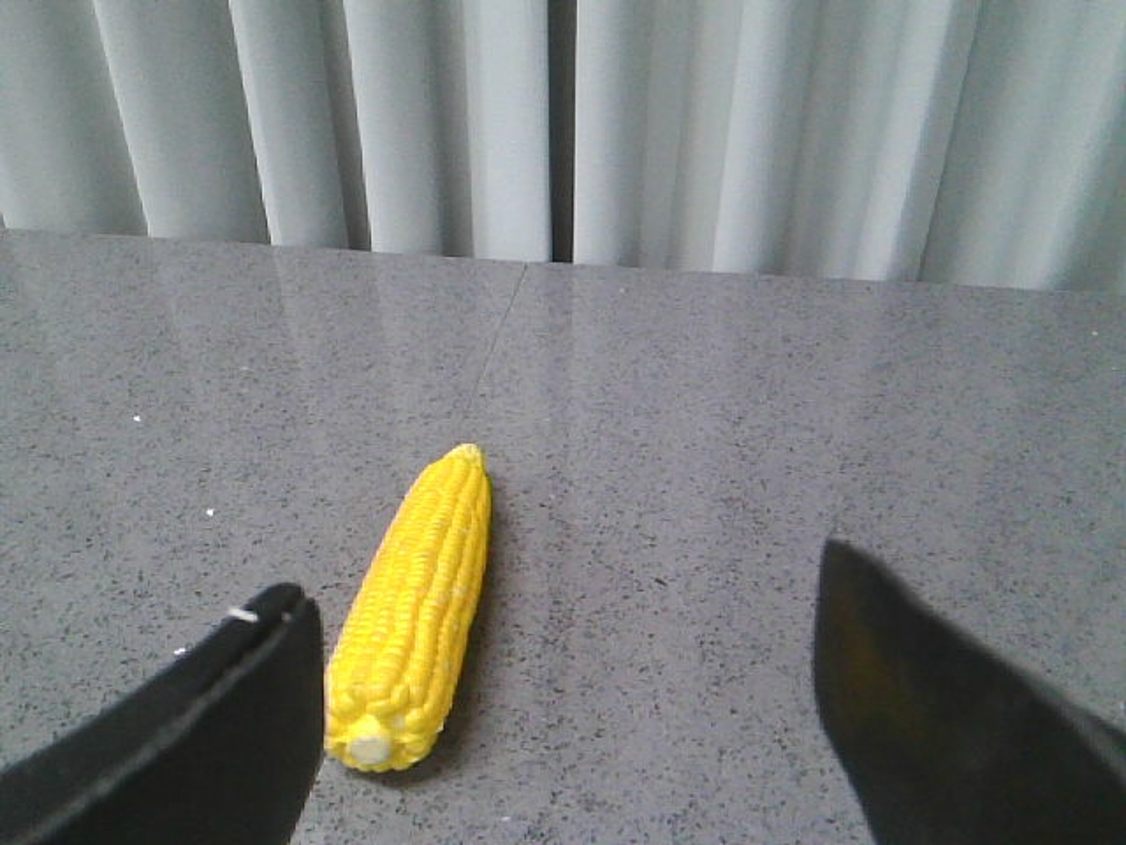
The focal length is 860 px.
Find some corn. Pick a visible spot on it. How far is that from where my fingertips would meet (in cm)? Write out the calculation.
Where the fingertips would meet: at (579, 640), depth ~ 11.7 cm
Corn: at (393, 673), depth ~ 30.0 cm
Forward = object depth - fingertip depth = 30.0 - 11.7 = 18.3 cm
Right of the fingertips ~ -6.0 cm
Down from the fingertips ~ 6.2 cm
Total distance = sqrt(forward**2 + right**2 + down**2) = sqrt(18.3**2 + (-6.0)**2 + 6.2**2) = 20.2 cm
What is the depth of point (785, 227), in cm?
69.8
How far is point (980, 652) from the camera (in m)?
0.09
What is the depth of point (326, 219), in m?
0.74
